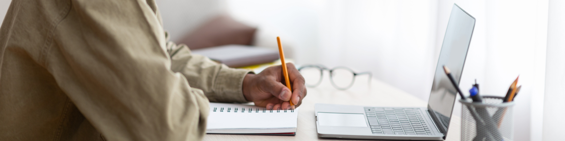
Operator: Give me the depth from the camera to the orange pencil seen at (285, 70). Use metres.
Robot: 0.894 metres
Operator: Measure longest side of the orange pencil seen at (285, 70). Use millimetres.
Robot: 145 millimetres
